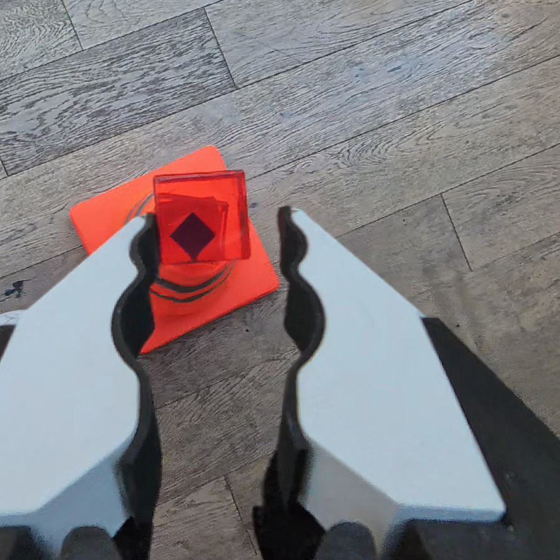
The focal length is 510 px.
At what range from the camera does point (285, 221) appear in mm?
128

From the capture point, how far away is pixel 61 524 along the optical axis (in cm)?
6.3

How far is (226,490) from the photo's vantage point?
968 millimetres

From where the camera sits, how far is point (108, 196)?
2.857 feet

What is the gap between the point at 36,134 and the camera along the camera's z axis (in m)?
0.873

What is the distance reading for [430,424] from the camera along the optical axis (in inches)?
3.07

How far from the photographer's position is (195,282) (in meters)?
0.806

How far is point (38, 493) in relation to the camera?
63 mm

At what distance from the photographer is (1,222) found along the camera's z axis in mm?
865
